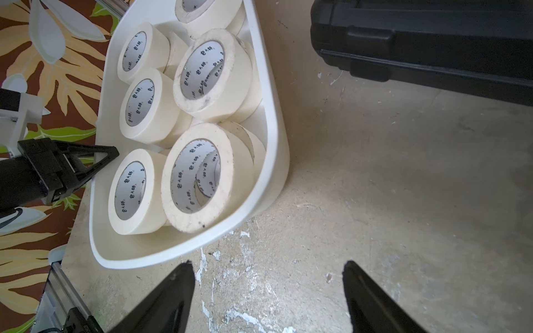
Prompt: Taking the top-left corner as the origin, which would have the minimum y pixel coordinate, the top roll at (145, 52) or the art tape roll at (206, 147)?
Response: the top roll

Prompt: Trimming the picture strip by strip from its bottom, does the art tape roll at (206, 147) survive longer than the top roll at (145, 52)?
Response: no

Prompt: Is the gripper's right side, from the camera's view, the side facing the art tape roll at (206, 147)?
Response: no

